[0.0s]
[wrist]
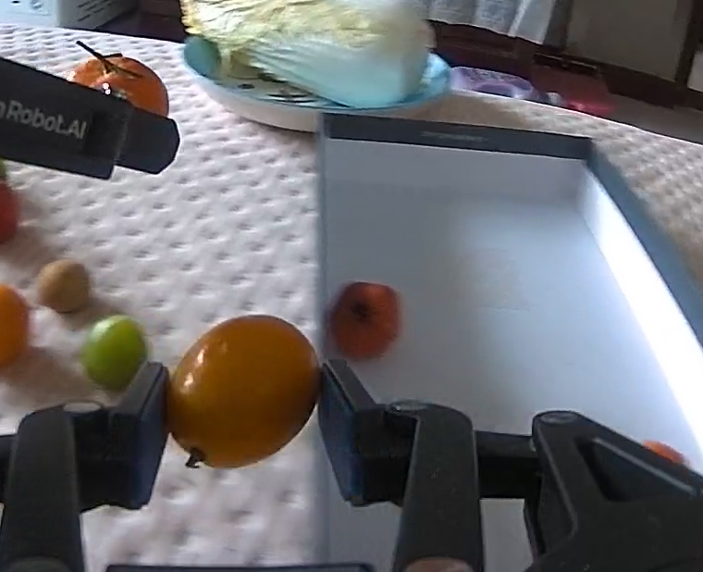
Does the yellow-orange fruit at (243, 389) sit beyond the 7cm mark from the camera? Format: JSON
{"answer": true}
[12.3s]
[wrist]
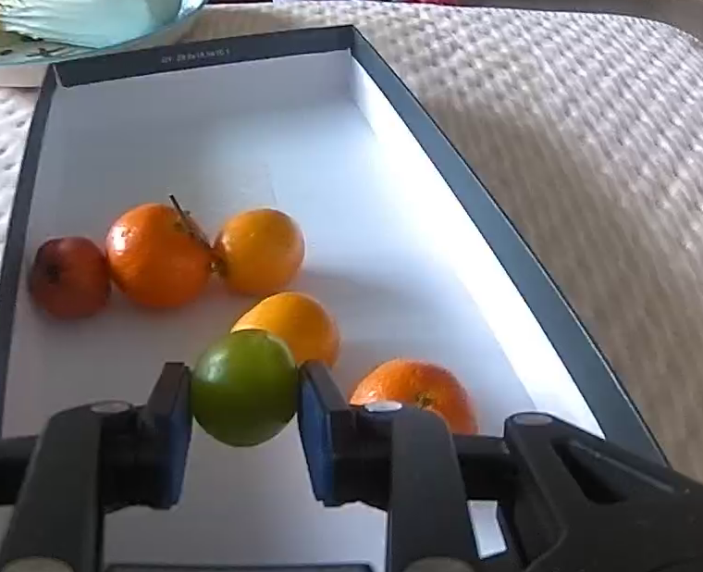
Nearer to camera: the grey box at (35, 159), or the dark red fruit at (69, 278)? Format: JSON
{"answer": "dark red fruit"}
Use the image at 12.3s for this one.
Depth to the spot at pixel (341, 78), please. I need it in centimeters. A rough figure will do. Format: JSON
{"answer_cm": 38}
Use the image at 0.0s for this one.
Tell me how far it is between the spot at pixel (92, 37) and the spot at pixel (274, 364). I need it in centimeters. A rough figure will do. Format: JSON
{"answer_cm": 55}
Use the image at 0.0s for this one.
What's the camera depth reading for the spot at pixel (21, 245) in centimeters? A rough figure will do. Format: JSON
{"answer_cm": 32}
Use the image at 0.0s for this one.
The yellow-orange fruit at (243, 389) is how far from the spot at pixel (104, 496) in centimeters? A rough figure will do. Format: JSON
{"answer_cm": 4}
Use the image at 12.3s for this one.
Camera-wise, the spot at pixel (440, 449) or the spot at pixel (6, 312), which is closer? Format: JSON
{"answer": "spot at pixel (440, 449)"}
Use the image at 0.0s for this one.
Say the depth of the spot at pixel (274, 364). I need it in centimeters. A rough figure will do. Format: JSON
{"answer_cm": 13}
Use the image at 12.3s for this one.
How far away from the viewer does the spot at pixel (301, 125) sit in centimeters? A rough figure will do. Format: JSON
{"answer_cm": 36}
